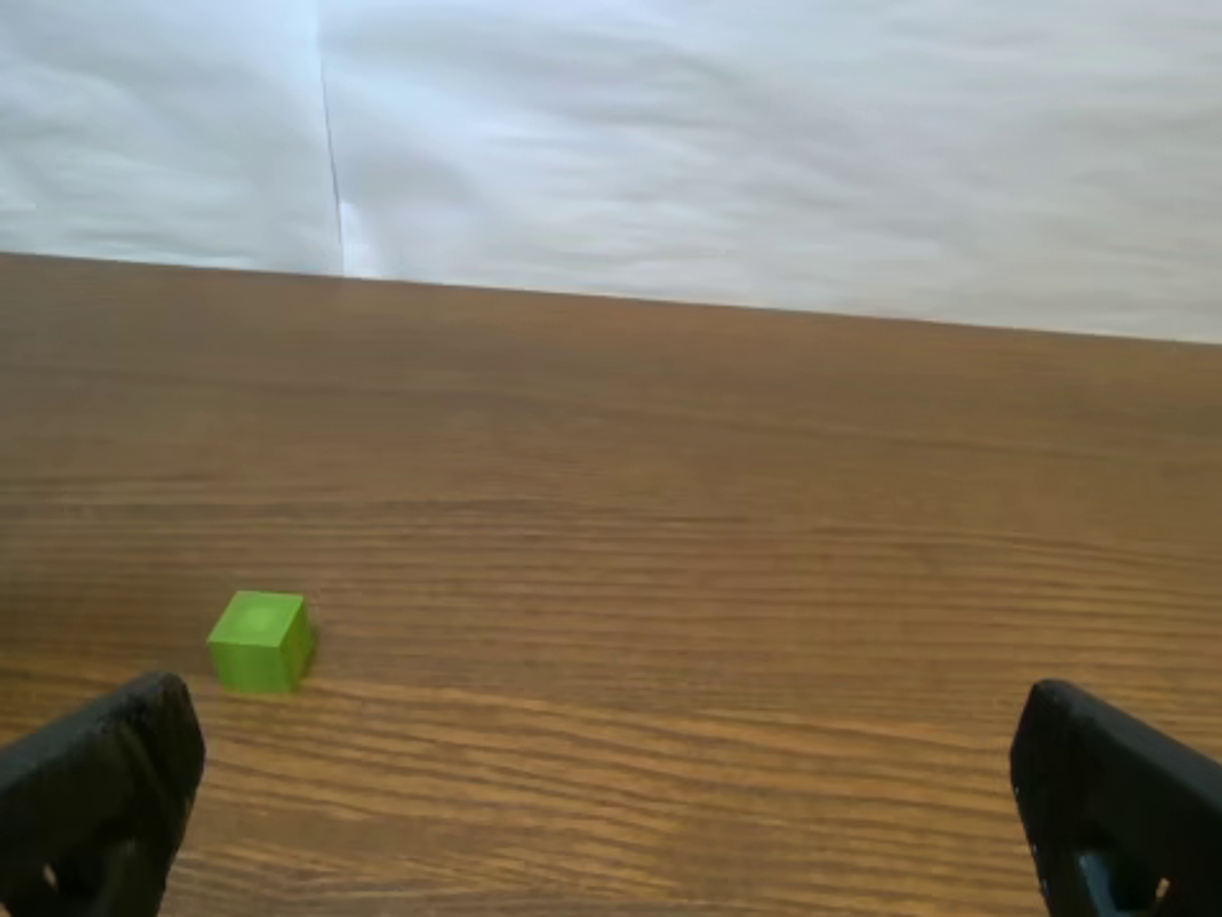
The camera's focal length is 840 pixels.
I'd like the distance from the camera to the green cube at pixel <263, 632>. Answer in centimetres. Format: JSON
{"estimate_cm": 30.4}
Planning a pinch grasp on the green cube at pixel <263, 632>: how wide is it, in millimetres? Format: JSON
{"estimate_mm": 36}
